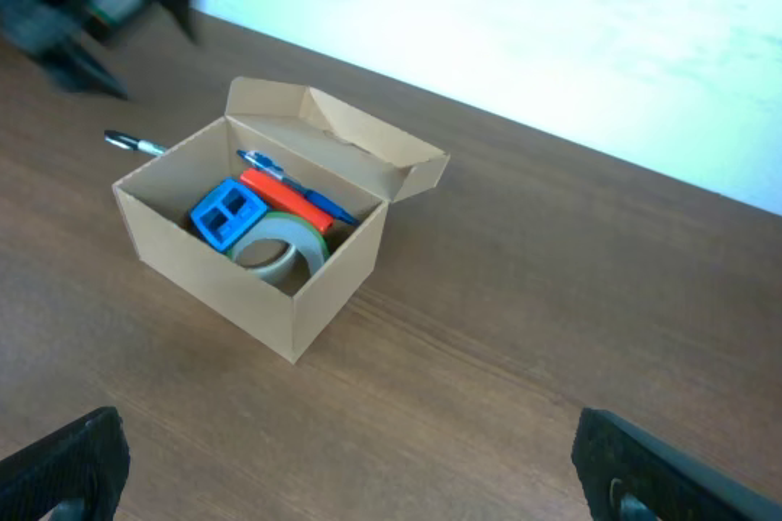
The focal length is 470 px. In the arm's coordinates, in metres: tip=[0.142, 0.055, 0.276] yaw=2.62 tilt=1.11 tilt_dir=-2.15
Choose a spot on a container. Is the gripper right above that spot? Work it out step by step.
Container: pixel (229, 282)
Spot straight below the gripper: below the image
Error right in the image ~ -0.079 m
Error up in the image ~ 0.189 m
Image right, in the arm's axes = (cos(yaw), sin(yaw)) = (cos(2.62), sin(2.62)) = (-0.867, 0.498)
Image up, in the arm's axes = (-sin(yaw), cos(yaw)) = (-0.498, -0.867)
Move = error right * image right + error up * image up = -0.079 * (-0.867, 0.498) + 0.189 * (-0.498, -0.867) = (-0.026, -0.203) m
New position = tip + move = (0.142, 0.055) + (-0.026, -0.203) = (0.116, -0.148) m
Distance to move = sqrt((-0.026)**2 + (-0.203)**2) = 0.205 m
Lined up (within 0.02 m)? 0.205 >= 0.02, so no
